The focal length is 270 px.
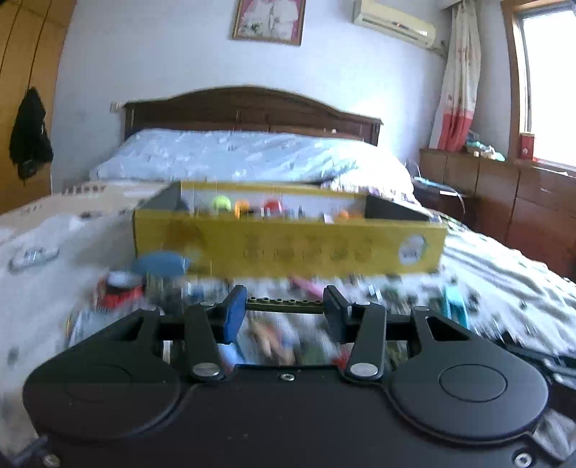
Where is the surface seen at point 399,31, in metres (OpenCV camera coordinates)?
(1.031, -1.783, 1.809)

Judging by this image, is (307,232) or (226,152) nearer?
(307,232)

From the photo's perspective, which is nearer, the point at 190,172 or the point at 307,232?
the point at 307,232

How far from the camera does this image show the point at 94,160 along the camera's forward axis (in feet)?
6.146

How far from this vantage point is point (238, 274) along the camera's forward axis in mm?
360

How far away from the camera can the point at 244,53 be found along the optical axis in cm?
182.3

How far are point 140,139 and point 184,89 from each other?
61.9cm

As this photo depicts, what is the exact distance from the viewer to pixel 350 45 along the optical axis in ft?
6.219

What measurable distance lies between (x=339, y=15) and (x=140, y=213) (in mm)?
2460

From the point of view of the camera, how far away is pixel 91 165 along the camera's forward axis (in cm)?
188.2

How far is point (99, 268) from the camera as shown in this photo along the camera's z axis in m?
0.328

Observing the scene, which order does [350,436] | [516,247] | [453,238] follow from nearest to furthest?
[350,436], [453,238], [516,247]

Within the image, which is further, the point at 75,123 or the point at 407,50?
the point at 407,50

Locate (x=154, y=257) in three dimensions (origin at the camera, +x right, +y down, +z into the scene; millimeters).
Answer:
(-171, 40, 315)

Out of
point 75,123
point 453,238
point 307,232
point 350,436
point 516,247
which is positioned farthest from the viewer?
point 75,123

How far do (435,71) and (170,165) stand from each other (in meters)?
2.529

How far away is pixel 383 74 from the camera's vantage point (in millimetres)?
2005

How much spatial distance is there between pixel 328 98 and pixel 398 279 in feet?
6.550

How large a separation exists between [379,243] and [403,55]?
245.3cm

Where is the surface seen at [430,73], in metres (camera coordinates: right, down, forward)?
(1.400, -1.494, 2.033)

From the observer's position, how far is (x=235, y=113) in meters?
1.933

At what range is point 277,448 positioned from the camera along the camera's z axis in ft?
0.114

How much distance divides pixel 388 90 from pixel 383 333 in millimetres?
2500
